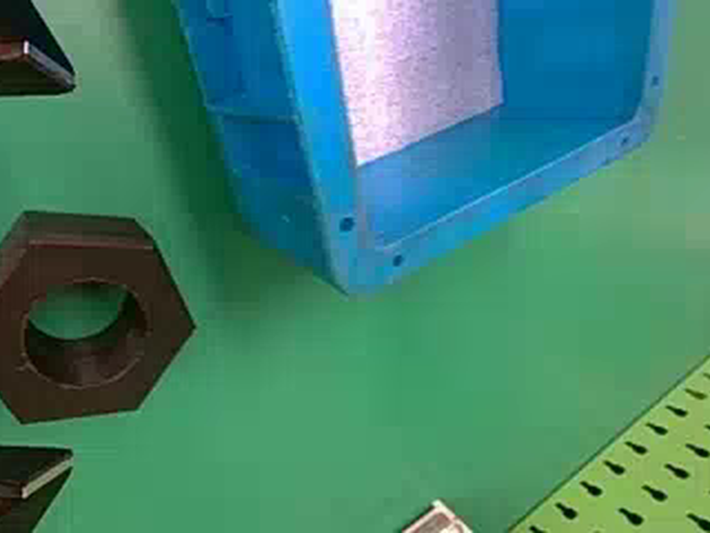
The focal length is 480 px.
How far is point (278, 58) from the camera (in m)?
0.21
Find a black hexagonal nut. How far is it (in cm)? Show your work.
Pixel: (72, 263)
Edges: (8, 406), (140, 228)
Span in the image = √((140 − 8)² + (406 − 228)²) = 222 px
Physical span ≈ 9.4 cm
Depth = focal length × physical span / span in the image = 480 × 9.4 / 222 = 20.3 cm
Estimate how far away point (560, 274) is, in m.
0.47
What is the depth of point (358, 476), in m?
0.41
